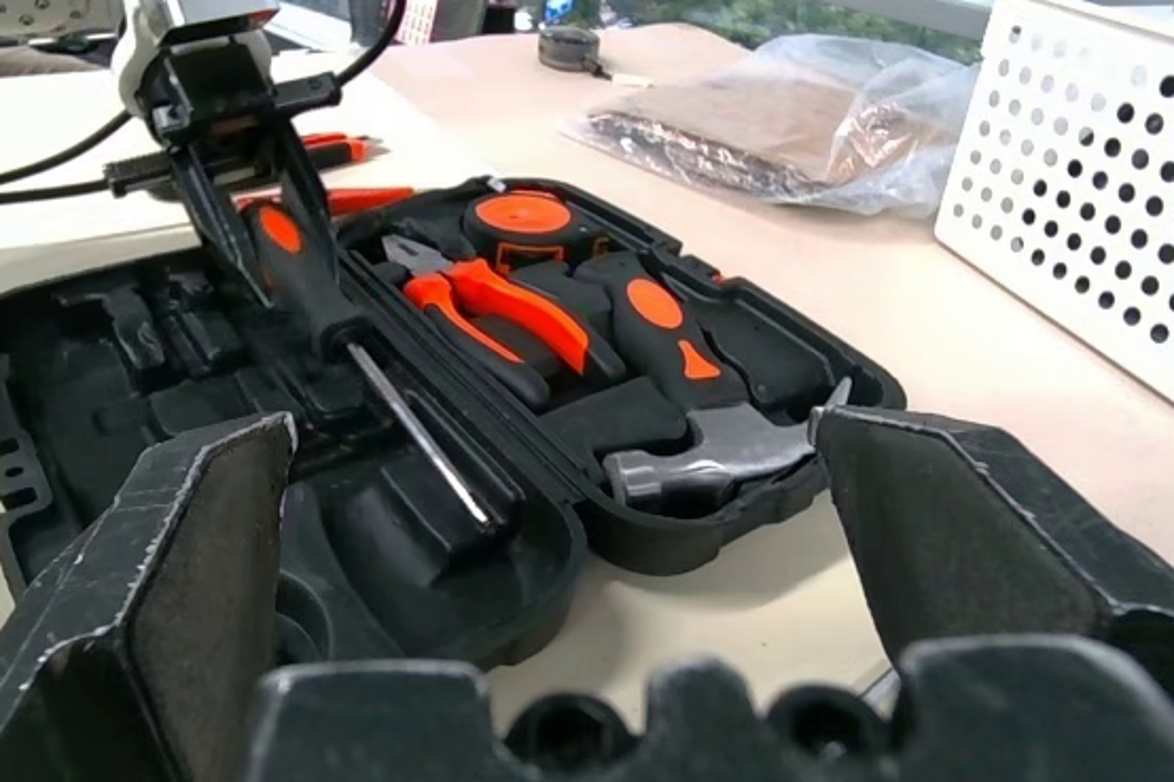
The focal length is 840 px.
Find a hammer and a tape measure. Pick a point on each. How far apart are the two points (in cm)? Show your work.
Hammer: pixel (742, 446), depth ~ 28.1 cm
Tape measure: pixel (524, 227), depth ~ 38.5 cm
Gap in the image plane ~ 11.9 cm
Depth gap = 38.5 - 28.1 = 10.4 cm
Distance = sqrt(gap in the image plane**2 + depth gap**2) = sqrt(11.9**2 + 10.4**2) = 15.8 cm
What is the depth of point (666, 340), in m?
0.33
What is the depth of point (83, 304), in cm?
33.9
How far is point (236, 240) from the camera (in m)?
0.33
